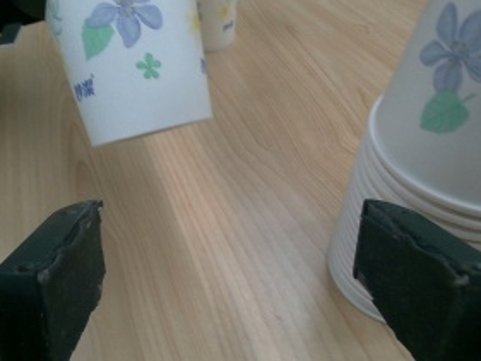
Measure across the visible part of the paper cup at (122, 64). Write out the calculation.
True size ≈ 5.3 cm
Edge pixels: (66, 73), (202, 52)
Apparent size = √((202 - 66)² + (73 - 52)²) = 138 px
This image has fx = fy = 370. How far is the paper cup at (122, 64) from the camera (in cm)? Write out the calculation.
Distance = focal length · true size / apparent size = 370 · 5.3 / 138 = 14.2 cm
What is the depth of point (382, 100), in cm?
13.1
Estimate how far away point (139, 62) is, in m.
0.132
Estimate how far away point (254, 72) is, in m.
0.325
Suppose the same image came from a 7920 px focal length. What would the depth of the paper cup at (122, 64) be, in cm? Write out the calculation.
Distance = focal length · true size / apparent size = 7920 · 5.3 / 138 = 304.2 cm
